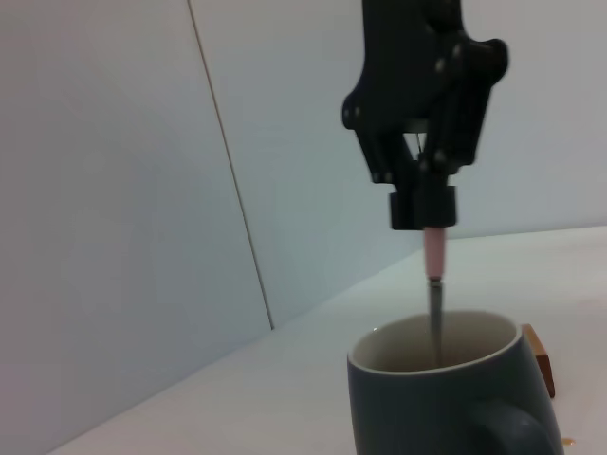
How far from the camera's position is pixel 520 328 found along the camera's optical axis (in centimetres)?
24.1

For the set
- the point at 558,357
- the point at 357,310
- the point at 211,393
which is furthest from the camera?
the point at 357,310

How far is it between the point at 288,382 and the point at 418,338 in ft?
0.769

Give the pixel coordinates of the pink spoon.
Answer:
(433, 282)

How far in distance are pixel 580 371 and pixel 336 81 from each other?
51.6 cm

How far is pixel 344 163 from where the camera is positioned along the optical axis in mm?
784

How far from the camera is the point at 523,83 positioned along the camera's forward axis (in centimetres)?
78.8

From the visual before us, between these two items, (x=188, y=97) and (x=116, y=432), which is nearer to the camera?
(x=116, y=432)

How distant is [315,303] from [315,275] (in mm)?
35

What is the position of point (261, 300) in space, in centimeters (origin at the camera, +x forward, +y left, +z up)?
(65.3, 4.1, -8.1)

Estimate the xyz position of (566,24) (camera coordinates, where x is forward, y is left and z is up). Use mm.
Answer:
(735, -339, 260)

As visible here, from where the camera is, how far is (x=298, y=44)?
739 millimetres

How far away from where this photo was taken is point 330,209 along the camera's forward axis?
75.4 centimetres

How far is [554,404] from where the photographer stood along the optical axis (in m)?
0.352

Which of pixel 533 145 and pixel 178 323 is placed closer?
pixel 178 323

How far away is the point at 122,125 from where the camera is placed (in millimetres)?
549

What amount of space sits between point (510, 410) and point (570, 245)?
1.829ft

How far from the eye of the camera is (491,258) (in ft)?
2.438
